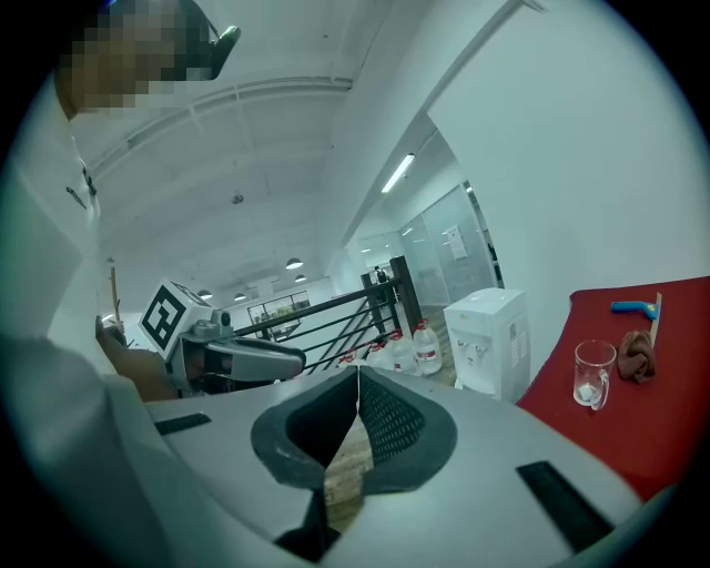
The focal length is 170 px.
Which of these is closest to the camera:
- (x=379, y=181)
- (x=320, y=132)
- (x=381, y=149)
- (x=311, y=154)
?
(x=381, y=149)

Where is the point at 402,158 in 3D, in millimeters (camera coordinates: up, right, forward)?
(1273, 438, 1396)

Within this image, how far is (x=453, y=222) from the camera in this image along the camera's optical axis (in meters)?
3.099

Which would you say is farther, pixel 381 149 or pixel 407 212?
pixel 407 212

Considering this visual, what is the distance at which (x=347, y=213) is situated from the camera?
8.915 ft

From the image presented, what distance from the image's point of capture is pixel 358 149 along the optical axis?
1727 mm

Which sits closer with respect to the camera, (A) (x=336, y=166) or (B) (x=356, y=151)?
(B) (x=356, y=151)

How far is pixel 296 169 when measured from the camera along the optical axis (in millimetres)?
2695

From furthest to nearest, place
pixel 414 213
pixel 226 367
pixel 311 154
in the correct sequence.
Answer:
pixel 414 213 → pixel 311 154 → pixel 226 367

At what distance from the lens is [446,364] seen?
1.579 m

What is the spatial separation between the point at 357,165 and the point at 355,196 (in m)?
0.445

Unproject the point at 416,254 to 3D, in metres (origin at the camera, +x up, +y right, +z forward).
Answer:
(0.852, 1.590, 4.361)

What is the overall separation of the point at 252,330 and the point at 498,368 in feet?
6.152

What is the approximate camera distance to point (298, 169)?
2.712 m

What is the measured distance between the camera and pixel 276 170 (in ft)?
8.213

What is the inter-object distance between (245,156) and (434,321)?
442.6 centimetres

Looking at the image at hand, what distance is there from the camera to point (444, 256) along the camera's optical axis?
3578 mm

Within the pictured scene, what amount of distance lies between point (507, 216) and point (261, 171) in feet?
11.266

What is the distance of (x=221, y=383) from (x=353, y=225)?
3042 mm

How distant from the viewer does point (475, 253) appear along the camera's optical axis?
284.2cm

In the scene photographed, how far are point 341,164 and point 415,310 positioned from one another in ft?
8.096

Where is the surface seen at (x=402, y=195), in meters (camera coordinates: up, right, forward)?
(2.404, 1.173, 4.059)

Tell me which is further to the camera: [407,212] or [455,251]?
[407,212]
